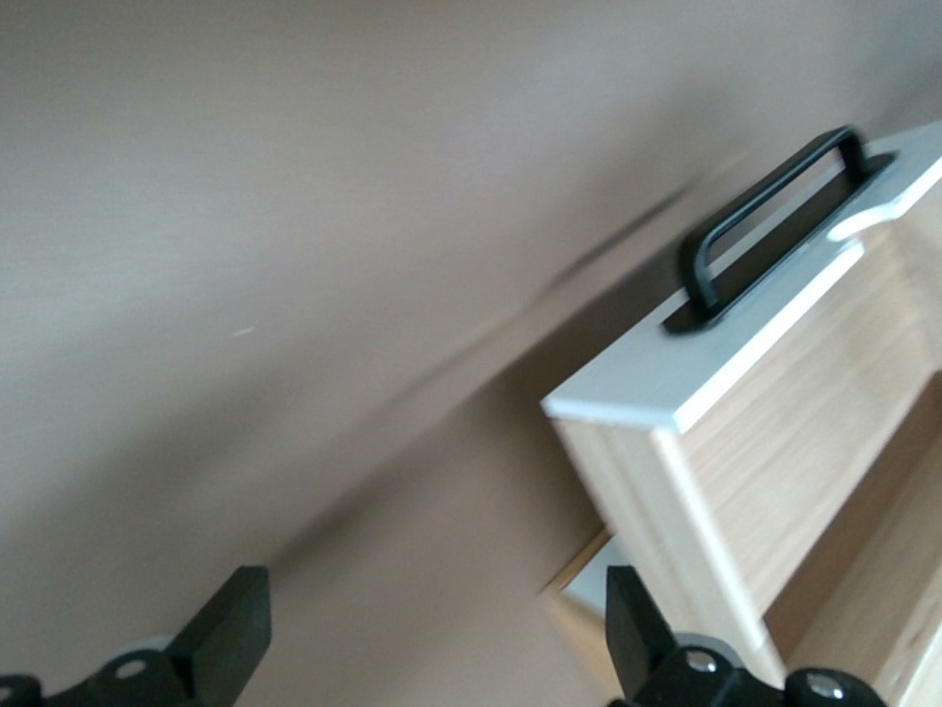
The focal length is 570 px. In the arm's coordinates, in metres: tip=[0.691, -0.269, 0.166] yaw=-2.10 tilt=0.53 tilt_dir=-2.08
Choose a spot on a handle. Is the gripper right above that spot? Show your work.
Handle: pixel (858, 168)
Going straight down, the gripper lands at: (298, 457)
Gap right in the picture: about 0.287 m
Gap up in the picture: about 0.154 m
Picture right, in the arm's axes = (cos(yaw), sin(yaw)) = (cos(-2.10), sin(-2.10)) = (-0.505, -0.863)
Picture up, in the arm's axes = (-sin(yaw), cos(yaw)) = (0.863, -0.505)
Move = gap right * picture right + gap up * picture up = 0.287 * (-0.505, -0.863) + 0.154 * (0.863, -0.505) = (-0.012, -0.325) m
New position = tip + move = (0.691, -0.269) + (-0.012, -0.325) = (0.679, -0.594) m
Length of the move = sqrt((-0.012)^2 + (-0.325)^2) = 0.325 m
Lined up (within 0.02 m)? 0.325 >= 0.02, so no
